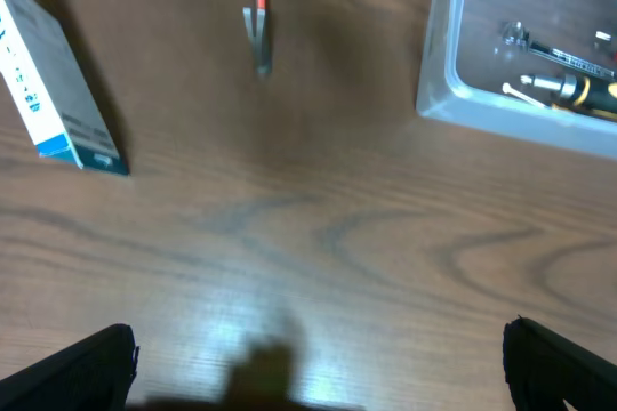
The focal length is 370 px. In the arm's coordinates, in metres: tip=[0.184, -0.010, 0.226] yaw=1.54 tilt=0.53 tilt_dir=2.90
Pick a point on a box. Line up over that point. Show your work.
Box: pixel (19, 29)
Where the gripper would land: (287, 259)
Error right in the image ≈ -0.186 m
Error up in the image ≈ 0.160 m
Image right, in the arm's axes = (cos(yaw), sin(yaw)) = (cos(1.54), sin(1.54)) = (0.031, 1.000)
Image up, in the arm's axes = (-sin(yaw), cos(yaw)) = (-1.000, 0.031)
Move = error right * image right + error up * image up = -0.186 * (0.031, 1.000) + 0.160 * (-1.000, 0.031) = (-0.166, -0.181) m
Goal = tip + move = (0.184, -0.010) + (-0.166, -0.181) = (0.018, -0.191) m
Distance to move = sqrt((-0.166)^2 + (-0.181)^2) = 0.246 m
Lined up before the move (within 0.02 m)? 0.246 >= 0.02, so no
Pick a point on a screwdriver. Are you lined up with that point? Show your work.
Screwdriver: pixel (609, 98)
Where the gripper would land: (287, 259)
Error right in the image ≈ 0.298 m
Error up in the image ≈ 0.152 m
Image right, in the arm's axes = (cos(yaw), sin(yaw)) = (cos(1.54), sin(1.54)) = (0.031, 1.000)
Image up, in the arm's axes = (-sin(yaw), cos(yaw)) = (-1.000, 0.031)
Move = error right * image right + error up * image up = 0.298 * (0.031, 1.000) + 0.152 * (-1.000, 0.031) = (-0.143, 0.303) m
Goal = tip + move = (0.184, -0.010) + (-0.143, 0.303) = (0.041, 0.293) m
Distance to move = sqrt((-0.143)^2 + 0.303^2) = 0.335 m
Lined up (within 0.02 m)? 0.335 >= 0.02, so no
